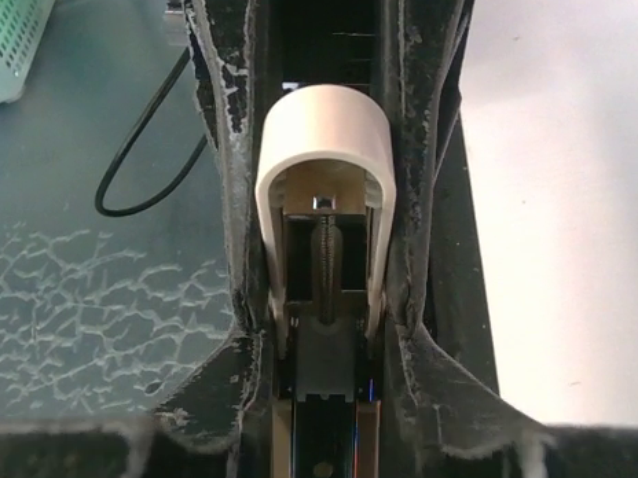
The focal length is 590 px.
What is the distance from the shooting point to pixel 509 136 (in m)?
0.40

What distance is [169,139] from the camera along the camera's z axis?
20.86 inches

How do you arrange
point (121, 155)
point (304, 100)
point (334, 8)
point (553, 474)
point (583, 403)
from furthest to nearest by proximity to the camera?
point (121, 155) → point (583, 403) → point (334, 8) → point (304, 100) → point (553, 474)

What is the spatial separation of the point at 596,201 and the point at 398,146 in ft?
0.97

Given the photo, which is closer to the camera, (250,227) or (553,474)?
(553,474)

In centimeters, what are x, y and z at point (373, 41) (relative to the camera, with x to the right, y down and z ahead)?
(1.4, -5.1, 15.2)

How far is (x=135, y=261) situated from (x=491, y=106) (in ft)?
0.97

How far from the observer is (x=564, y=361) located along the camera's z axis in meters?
0.32

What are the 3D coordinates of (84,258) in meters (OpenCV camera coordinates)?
(-0.193, 0.016, 0.495)

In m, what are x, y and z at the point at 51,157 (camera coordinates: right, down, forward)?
(-0.260, -0.080, 0.585)

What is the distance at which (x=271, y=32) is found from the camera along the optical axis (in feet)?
0.36

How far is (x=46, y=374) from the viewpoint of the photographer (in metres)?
0.45

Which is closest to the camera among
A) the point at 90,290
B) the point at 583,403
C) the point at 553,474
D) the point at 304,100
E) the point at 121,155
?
the point at 553,474

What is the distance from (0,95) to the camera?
2.121 ft

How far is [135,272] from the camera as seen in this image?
1.528ft

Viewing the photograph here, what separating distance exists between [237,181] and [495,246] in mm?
290

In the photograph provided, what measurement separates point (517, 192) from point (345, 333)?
0.30 meters

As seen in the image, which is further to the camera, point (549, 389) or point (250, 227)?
point (549, 389)

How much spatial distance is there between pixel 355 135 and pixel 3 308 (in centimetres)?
50.0

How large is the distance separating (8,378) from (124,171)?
0.633ft

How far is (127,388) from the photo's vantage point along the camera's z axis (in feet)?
1.36

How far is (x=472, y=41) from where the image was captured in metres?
0.45

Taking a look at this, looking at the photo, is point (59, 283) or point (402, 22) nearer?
point (402, 22)
